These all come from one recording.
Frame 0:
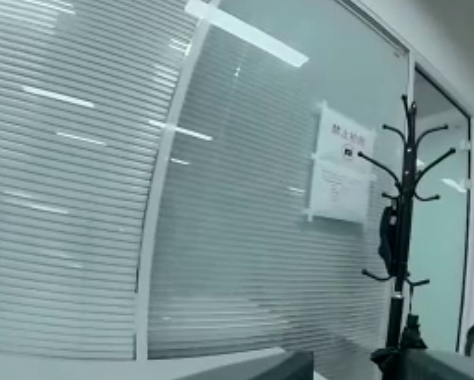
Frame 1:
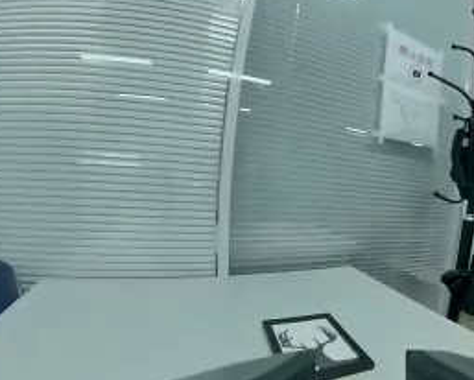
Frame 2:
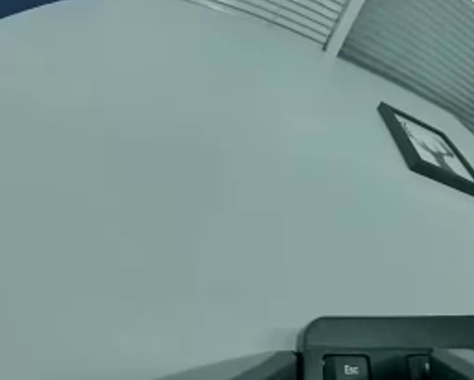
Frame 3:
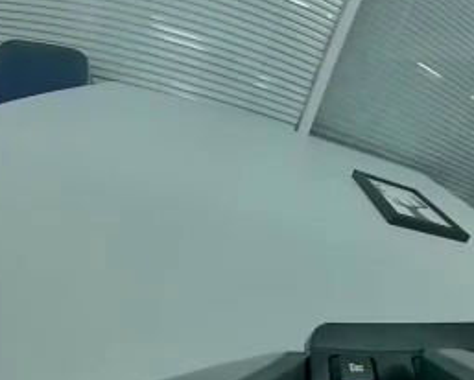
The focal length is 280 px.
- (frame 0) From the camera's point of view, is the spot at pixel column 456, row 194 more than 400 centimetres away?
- no
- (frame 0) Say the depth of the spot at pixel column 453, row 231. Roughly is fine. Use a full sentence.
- The camera is separated from the spot at pixel column 453, row 231 by 150 centimetres.
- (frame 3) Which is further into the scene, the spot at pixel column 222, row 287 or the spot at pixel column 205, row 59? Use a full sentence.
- Looking at the spot at pixel column 222, row 287 and the spot at pixel column 205, row 59, the one further back is the spot at pixel column 205, row 59.
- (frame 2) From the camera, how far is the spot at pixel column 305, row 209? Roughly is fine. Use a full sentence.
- In camera coordinates, the spot at pixel column 305, row 209 has a depth of 19 centimetres.
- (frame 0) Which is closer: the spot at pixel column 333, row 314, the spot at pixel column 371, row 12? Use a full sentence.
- Between the spot at pixel column 333, row 314 and the spot at pixel column 371, row 12, the one more in the foreground is the spot at pixel column 333, row 314.
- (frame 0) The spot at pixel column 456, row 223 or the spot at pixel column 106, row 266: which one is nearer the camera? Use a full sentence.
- In the depth comparison of the spot at pixel column 456, row 223 and the spot at pixel column 106, row 266, the closer one is the spot at pixel column 106, row 266.
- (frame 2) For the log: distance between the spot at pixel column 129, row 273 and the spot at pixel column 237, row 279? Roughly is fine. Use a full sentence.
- The spot at pixel column 129, row 273 and the spot at pixel column 237, row 279 are 5 centimetres apart.
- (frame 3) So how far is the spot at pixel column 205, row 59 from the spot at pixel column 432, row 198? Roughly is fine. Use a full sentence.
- Between the spot at pixel column 205, row 59 and the spot at pixel column 432, row 198, the distance is 69 centimetres.
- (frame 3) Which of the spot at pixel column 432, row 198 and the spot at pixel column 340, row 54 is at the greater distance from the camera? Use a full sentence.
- Of the spot at pixel column 432, row 198 and the spot at pixel column 340, row 54, the one sitting further away is the spot at pixel column 340, row 54.
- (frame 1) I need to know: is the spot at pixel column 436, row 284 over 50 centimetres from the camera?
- yes
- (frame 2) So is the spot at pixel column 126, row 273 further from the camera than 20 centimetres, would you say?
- no
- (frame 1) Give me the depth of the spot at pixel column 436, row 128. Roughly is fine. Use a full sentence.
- Measured from the camera, the spot at pixel column 436, row 128 is 95 centimetres away.
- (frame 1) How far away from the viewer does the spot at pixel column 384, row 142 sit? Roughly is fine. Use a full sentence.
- From where the picture was taken, the spot at pixel column 384, row 142 is about 94 centimetres away.
